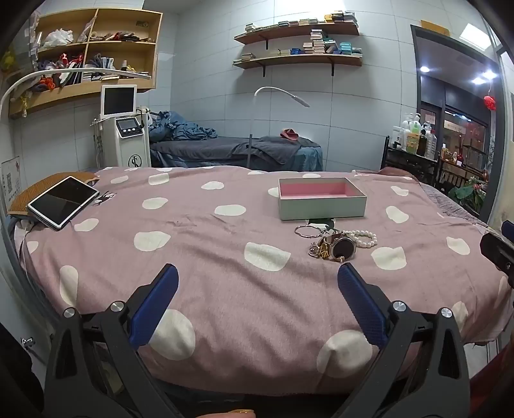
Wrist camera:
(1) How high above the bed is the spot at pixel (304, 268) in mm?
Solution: Its height is 17 millimeters.
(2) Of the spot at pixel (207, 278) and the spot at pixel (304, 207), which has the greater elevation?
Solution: It's the spot at pixel (304, 207).
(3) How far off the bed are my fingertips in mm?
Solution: I'd estimate 108 millimeters.
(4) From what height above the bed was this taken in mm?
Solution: It's 194 millimeters up.
